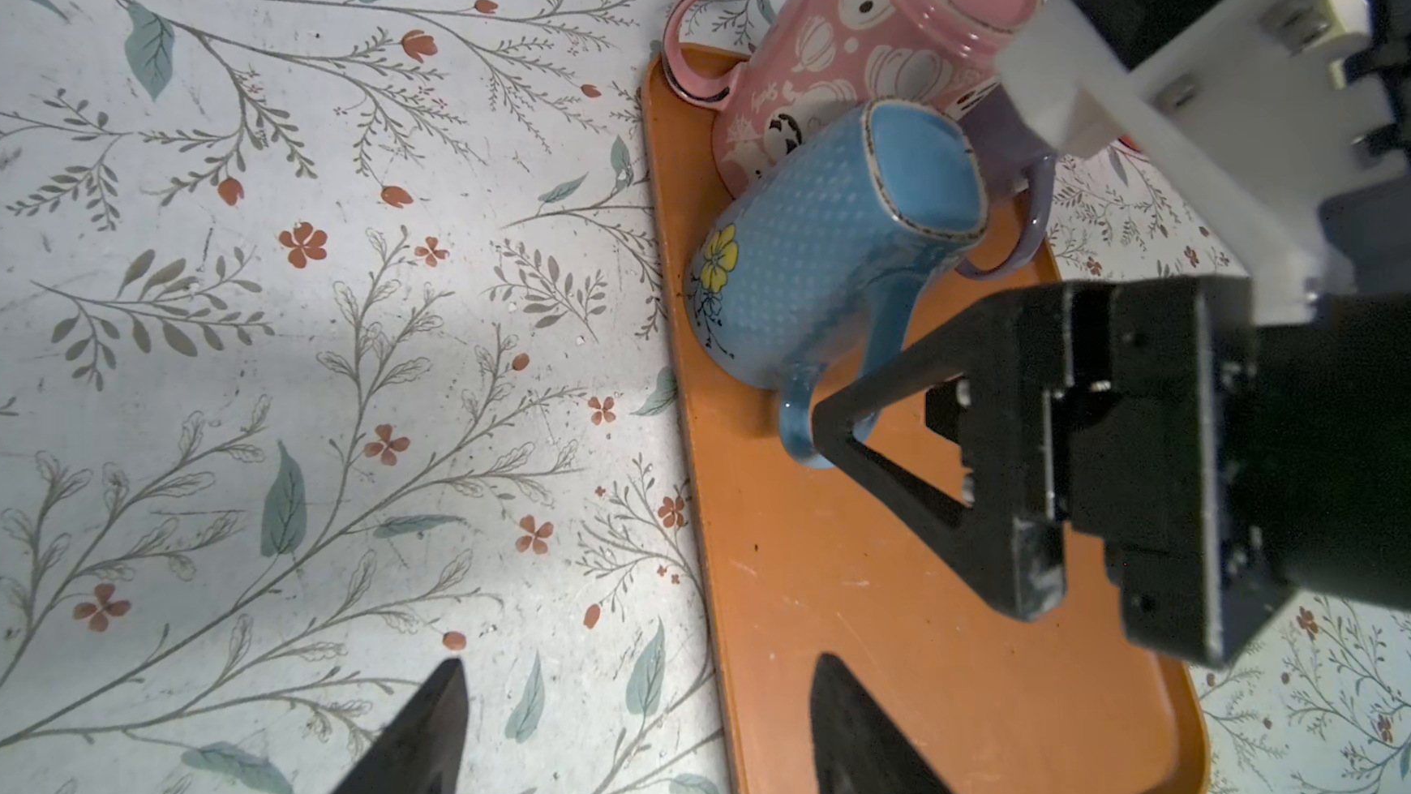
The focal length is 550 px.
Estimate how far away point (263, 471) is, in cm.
18.4
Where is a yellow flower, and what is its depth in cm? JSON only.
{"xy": [721, 251], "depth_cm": 22.5}
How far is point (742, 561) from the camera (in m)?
0.23
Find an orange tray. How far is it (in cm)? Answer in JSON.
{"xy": [1051, 718], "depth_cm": 26.1}
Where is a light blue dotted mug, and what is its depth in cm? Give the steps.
Pixel: (818, 259)
Edge pixels: (738, 199), (910, 314)
Span in pixels = √((910 − 738)² + (314 − 199)²) = 207 px
Physical span ≈ 7.7 cm
Distance = focal length × physical span ÷ span in pixels = 550 × 7.7 ÷ 207 = 20.5 cm
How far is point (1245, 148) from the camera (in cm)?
10.9
